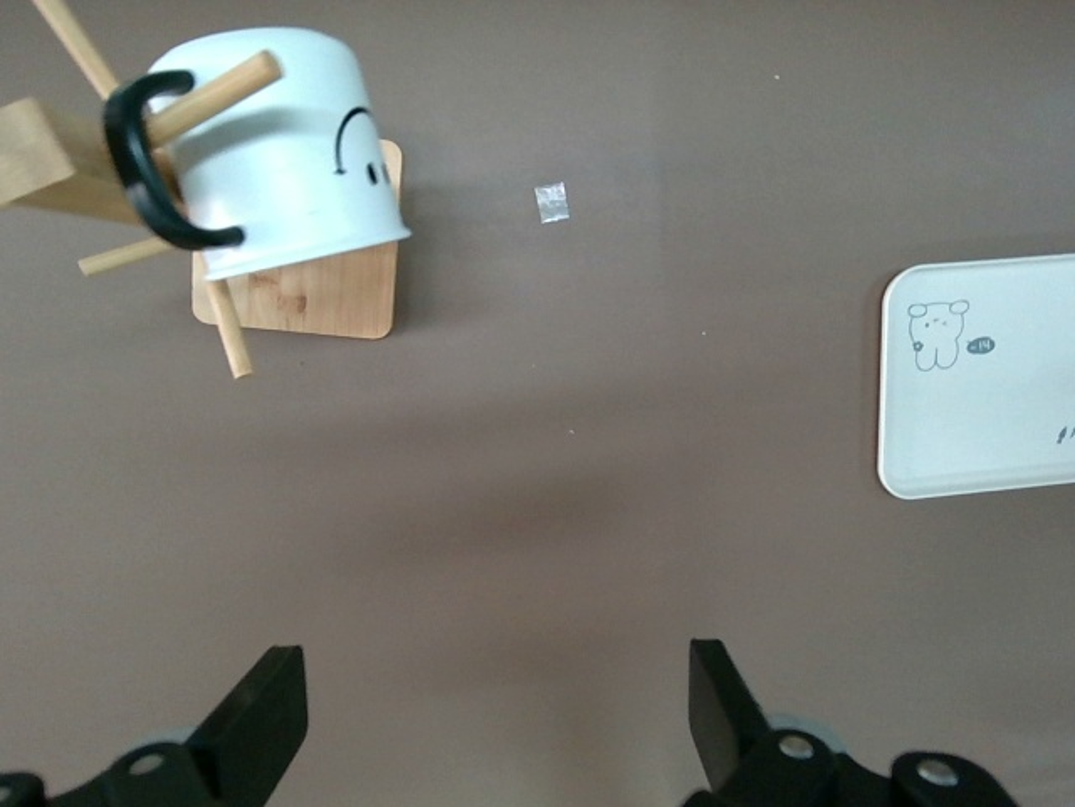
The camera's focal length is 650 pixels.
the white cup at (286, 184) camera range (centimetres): 24.9
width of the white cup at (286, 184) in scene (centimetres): 9.9
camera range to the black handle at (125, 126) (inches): 8.5
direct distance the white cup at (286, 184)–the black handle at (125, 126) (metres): 0.054
